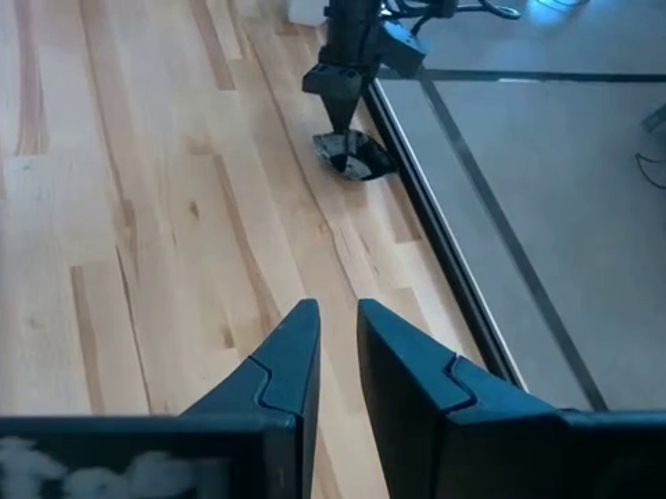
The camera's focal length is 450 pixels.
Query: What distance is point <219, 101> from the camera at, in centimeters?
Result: approx. 55.3 centimeters
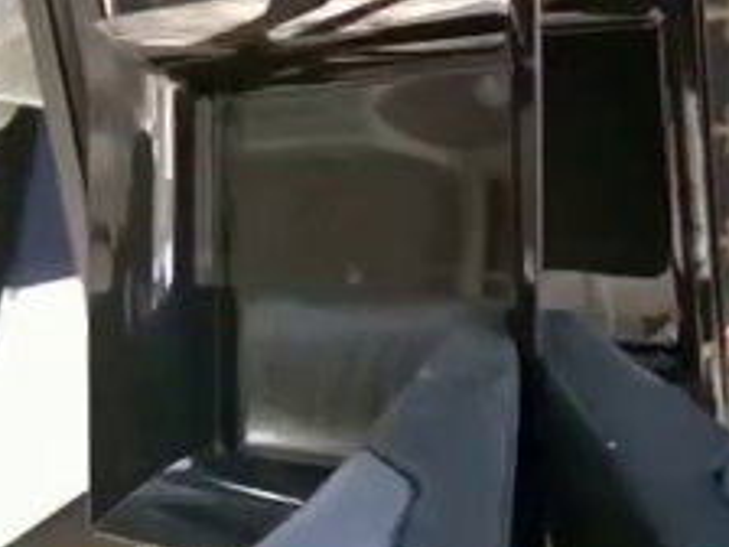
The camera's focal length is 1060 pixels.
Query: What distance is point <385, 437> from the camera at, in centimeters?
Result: approx. 7.8 centimeters
